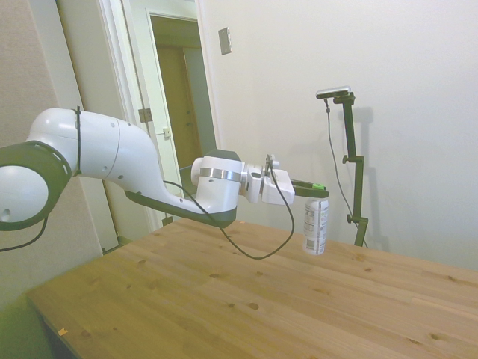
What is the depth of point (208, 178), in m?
0.65
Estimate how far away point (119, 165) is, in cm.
49.7
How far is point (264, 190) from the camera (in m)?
0.69
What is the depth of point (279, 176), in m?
0.78
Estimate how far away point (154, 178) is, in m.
0.54
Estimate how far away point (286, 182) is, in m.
0.74
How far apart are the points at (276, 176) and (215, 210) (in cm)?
22.0
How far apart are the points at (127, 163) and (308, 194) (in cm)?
44.6
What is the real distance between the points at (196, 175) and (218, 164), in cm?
10.5
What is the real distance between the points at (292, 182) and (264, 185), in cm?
12.7
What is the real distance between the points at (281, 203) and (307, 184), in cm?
13.5
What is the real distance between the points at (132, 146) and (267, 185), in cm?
31.3
